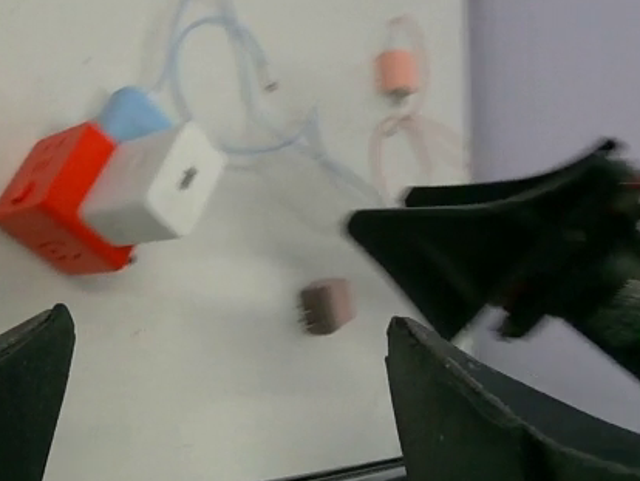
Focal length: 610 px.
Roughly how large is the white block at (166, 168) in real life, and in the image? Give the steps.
Actual size ≈ 7.2 cm
Endpoints: (119, 245), (195, 124)
Apparent size = sqrt((195 - 119)^2 + (245 - 124)^2) = 143 px
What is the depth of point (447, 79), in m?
0.811
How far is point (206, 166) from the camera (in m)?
0.300
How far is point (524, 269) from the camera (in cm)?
24.9
